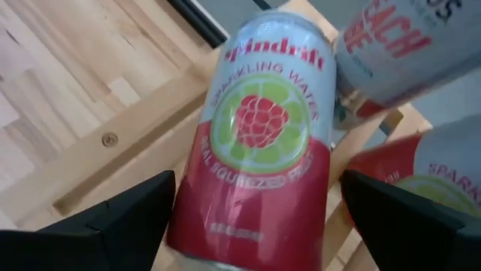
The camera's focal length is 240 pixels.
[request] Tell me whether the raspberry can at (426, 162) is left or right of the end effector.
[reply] right
